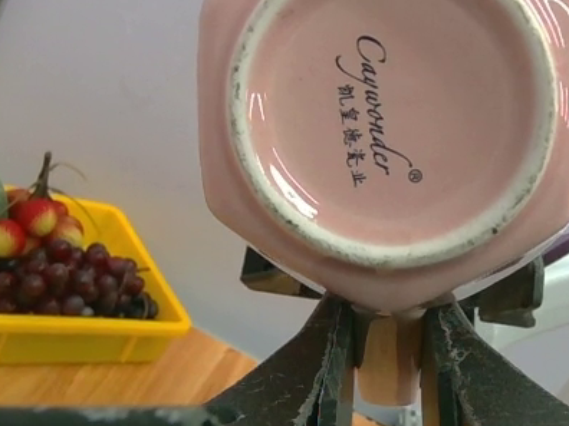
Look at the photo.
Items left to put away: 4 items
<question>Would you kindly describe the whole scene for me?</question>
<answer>A pink ceramic piece with "Caywonder" and Chinese characters printed on its base is held in dark gripper fingers close to the camera. On the left, a yellow container holds dark grapes and small red and yellow fruits. Behind them are a wood-toned surface and a plain pale grey background.</answer>
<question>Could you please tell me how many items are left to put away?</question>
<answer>4 items</answer>
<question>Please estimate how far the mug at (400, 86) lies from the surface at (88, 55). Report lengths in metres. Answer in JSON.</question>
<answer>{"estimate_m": 0.804}</answer>
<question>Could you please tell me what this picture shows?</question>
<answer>A gripper is holding up a pink ceramic piece with its underside facing the camera, and a yellow container of fruit sits to the left.</answer>
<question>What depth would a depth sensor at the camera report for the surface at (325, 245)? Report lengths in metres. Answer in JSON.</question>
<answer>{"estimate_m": 0.092}</answer>
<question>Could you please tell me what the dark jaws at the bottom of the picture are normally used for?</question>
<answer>Gripping and holding objects</answer>
